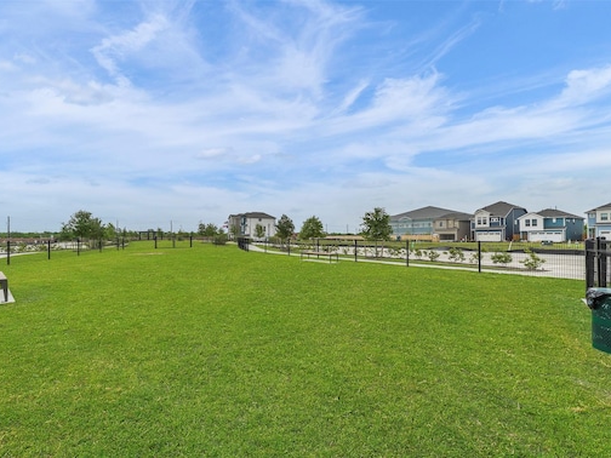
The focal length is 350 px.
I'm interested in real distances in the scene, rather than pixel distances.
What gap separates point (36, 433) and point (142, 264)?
15215 millimetres

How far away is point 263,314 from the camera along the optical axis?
693 centimetres

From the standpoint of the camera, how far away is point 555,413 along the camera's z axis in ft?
11.1

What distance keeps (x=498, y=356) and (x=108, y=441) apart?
462cm

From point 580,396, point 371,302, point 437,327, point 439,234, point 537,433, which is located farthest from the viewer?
point 439,234

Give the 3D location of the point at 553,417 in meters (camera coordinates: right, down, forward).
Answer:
(2.22, 1.70, 3.32)

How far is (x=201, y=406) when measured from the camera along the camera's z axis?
10.9ft

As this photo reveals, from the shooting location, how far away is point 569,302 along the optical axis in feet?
28.5

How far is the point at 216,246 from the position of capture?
43.2 metres

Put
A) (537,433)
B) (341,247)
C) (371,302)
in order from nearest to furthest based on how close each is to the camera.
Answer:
1. (537,433)
2. (371,302)
3. (341,247)

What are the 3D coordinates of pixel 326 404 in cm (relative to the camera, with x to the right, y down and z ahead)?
(20, 170, 345)

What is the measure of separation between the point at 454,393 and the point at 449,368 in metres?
0.67

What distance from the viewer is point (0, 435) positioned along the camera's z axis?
2814 mm

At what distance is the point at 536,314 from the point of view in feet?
24.1

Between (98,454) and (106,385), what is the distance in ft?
4.12

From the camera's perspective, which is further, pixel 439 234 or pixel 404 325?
pixel 439 234

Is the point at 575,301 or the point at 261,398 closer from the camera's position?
the point at 261,398

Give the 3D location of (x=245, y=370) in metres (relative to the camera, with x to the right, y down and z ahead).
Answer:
(-0.73, 1.70, 4.22)

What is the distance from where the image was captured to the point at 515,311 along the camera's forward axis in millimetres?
7504

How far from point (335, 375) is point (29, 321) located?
5741mm

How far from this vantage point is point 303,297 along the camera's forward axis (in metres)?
8.79

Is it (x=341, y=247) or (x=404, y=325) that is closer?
(x=404, y=325)

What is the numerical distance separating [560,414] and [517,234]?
6466 cm
